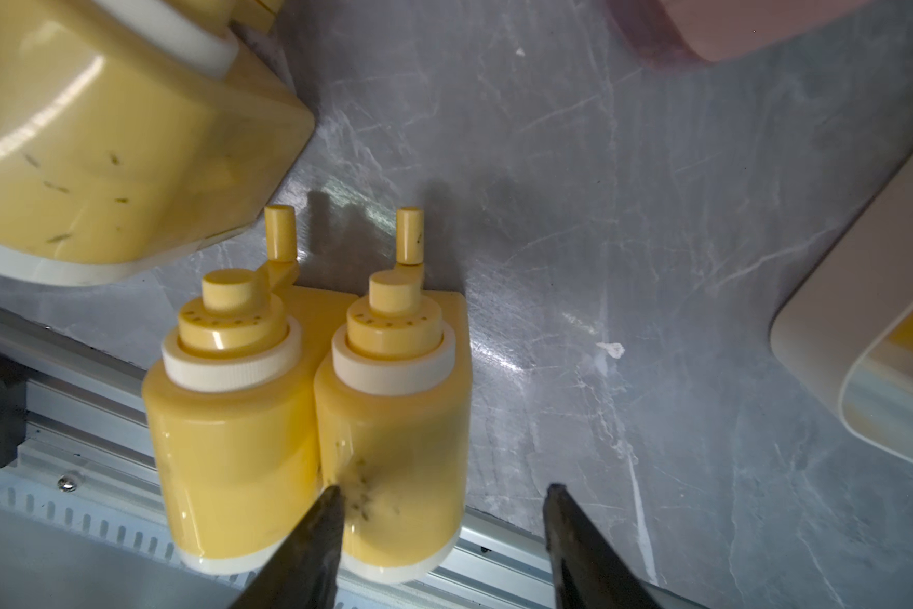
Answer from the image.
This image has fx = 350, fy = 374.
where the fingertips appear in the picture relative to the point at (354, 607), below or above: Above.
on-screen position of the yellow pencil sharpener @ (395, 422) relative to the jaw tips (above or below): Above.
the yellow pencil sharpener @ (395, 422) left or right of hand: Left.
